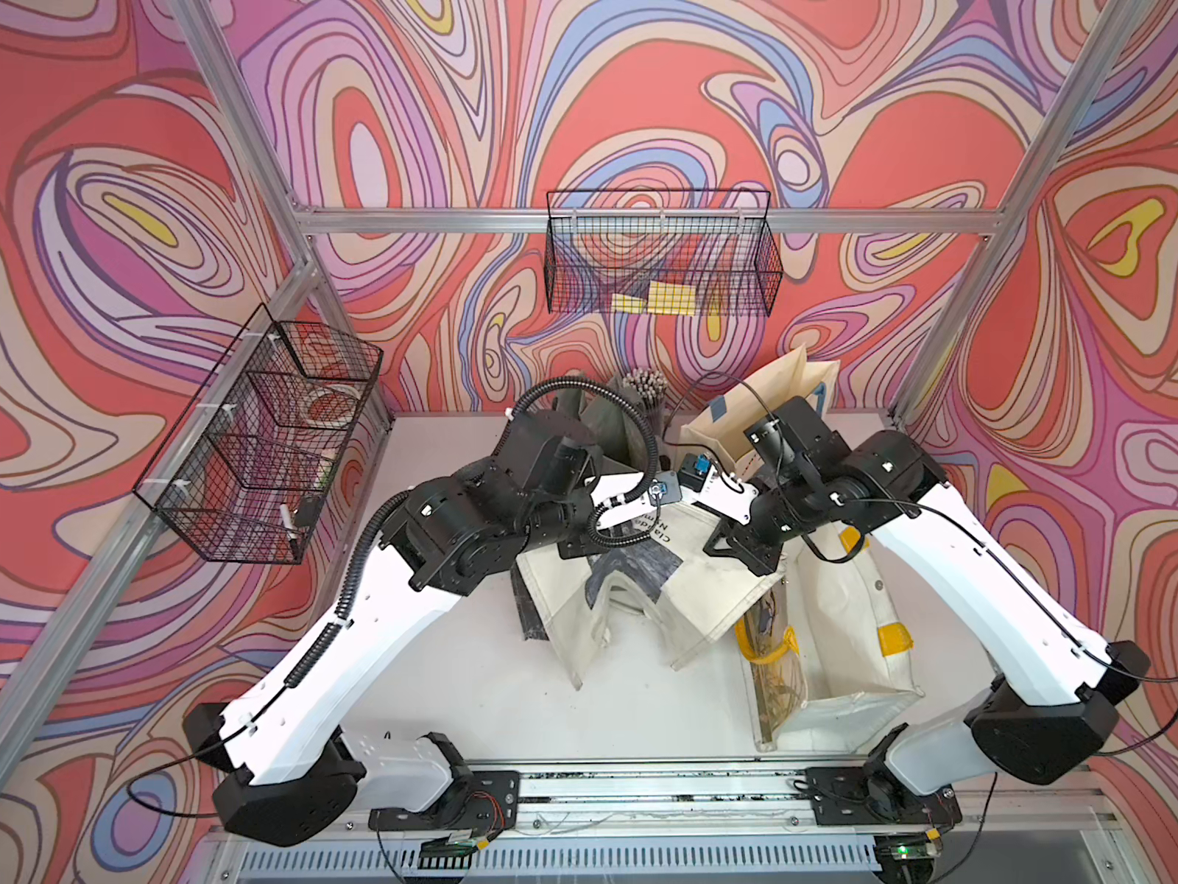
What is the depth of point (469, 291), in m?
1.037
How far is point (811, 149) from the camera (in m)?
0.861
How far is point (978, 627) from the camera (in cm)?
43.6
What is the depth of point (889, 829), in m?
0.728
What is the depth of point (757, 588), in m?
0.655
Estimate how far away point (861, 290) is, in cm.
104.4
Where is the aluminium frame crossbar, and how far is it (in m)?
(555, 223), 0.896 m
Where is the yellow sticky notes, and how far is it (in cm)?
(666, 297), 93.7 cm
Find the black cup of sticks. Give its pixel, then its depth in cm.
(647, 386), 101.9 cm
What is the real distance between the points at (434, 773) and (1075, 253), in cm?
111.6
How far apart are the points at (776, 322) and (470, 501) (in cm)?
86.8
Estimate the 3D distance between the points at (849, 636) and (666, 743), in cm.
30.8
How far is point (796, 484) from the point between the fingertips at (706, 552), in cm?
17.4
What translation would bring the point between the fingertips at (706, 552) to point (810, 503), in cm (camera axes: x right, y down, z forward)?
6.4, -7.4, -18.7
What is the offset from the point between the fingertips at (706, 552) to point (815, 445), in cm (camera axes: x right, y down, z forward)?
7.5, -12.8, -16.8
